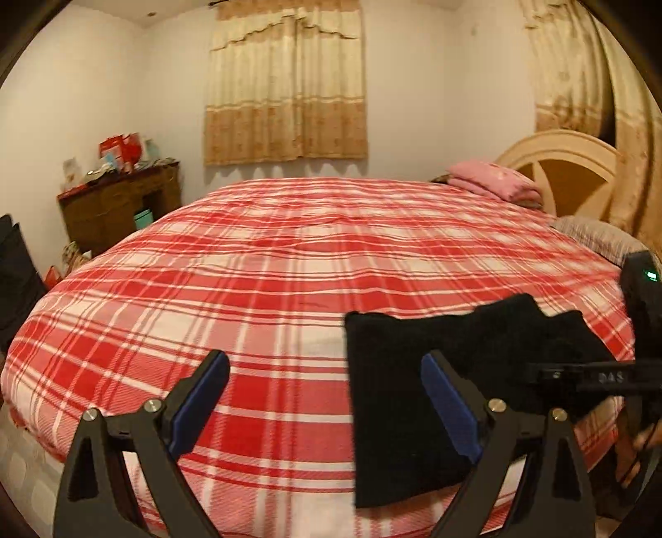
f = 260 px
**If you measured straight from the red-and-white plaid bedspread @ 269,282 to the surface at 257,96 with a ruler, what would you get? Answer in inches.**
88.6 in

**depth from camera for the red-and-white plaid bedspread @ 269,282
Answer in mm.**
341 mm

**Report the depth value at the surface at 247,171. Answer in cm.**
216.2 cm

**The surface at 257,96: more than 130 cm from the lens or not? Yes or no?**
yes

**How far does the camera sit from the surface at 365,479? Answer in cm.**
12.5 cm

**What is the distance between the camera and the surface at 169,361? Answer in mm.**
201 mm

